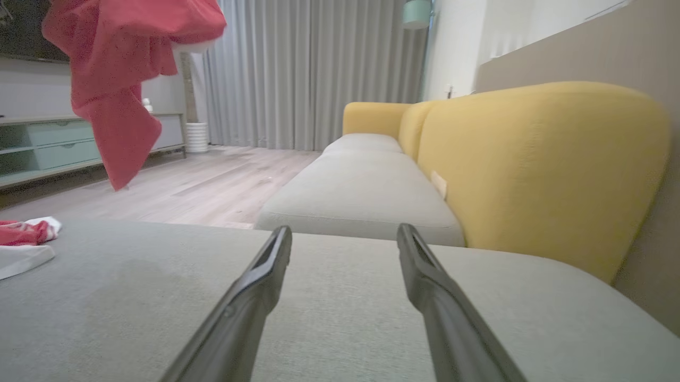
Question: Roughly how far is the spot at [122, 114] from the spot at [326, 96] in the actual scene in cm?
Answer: 364.5 centimetres

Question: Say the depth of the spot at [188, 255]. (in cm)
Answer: 38.2 centimetres

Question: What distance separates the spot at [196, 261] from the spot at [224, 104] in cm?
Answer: 412.9 centimetres

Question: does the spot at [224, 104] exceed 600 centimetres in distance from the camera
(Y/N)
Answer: N

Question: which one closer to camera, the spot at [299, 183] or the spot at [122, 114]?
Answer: The spot at [122, 114]

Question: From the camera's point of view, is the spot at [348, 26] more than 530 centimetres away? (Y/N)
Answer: N

